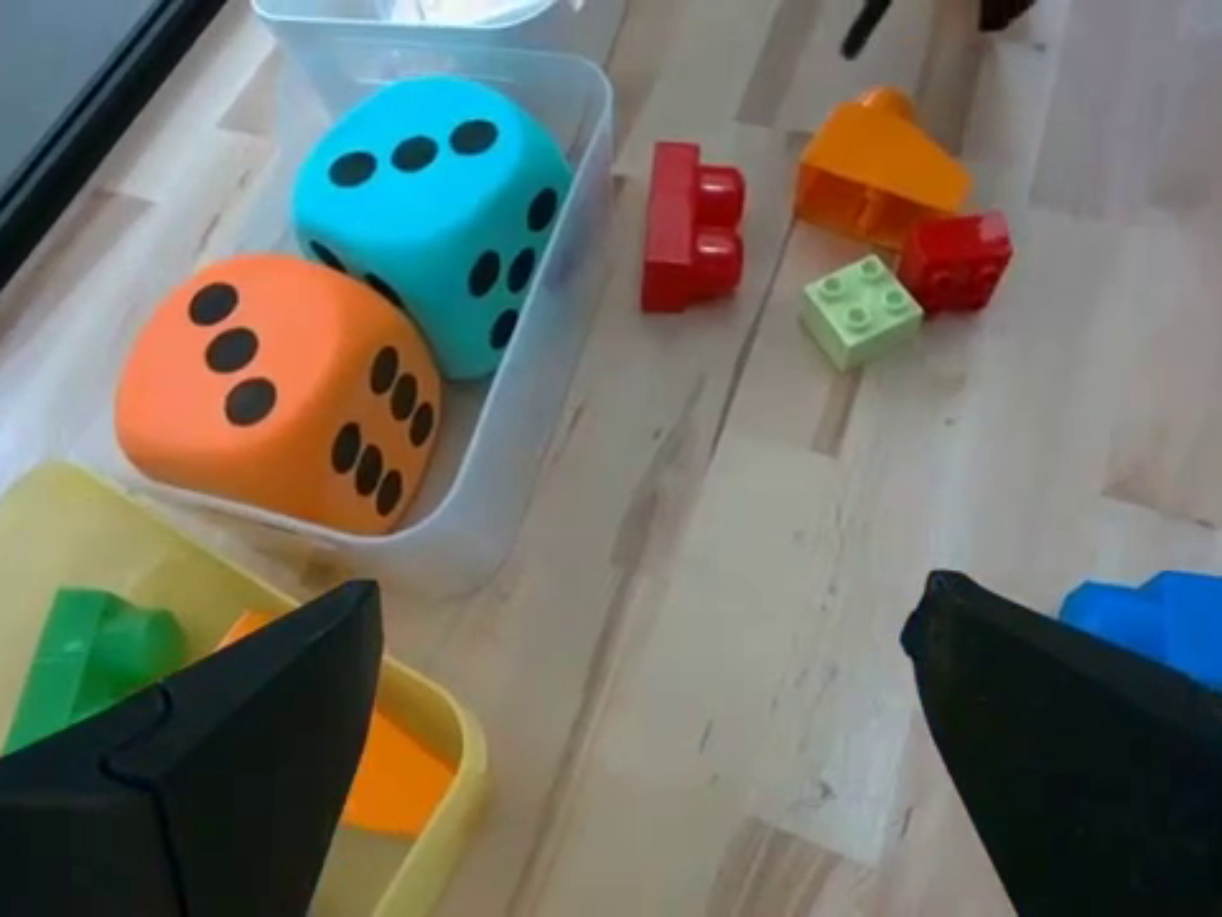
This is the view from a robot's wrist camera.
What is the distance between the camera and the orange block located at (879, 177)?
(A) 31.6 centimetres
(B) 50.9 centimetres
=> A
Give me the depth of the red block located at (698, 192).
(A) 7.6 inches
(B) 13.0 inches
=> B
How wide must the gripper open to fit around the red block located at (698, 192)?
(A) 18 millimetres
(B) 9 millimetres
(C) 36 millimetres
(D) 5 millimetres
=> C
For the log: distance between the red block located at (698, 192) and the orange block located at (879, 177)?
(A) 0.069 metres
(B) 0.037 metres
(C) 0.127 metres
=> A
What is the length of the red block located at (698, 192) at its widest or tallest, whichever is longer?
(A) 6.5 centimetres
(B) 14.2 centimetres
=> A
